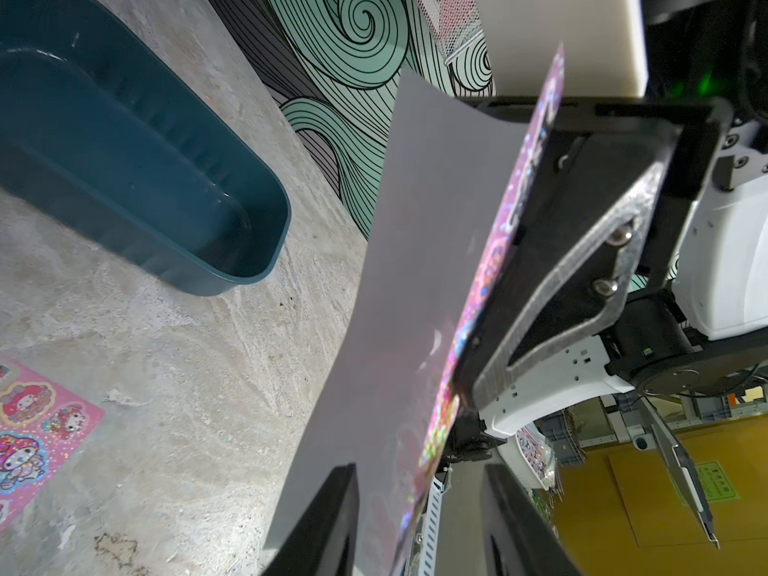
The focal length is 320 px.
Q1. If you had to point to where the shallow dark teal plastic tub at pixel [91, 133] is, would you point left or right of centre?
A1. left

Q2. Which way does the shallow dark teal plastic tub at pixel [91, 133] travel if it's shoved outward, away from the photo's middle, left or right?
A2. left

